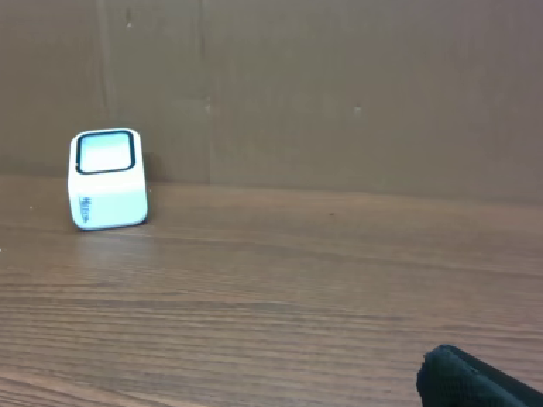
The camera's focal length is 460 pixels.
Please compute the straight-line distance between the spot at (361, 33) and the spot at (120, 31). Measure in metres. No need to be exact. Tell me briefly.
About 0.31 m, straight-line.
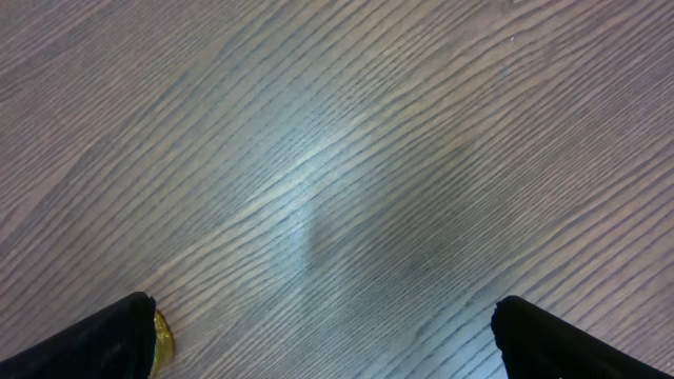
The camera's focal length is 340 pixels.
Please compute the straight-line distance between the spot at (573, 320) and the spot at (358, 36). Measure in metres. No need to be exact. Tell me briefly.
About 0.28 m, straight-line.
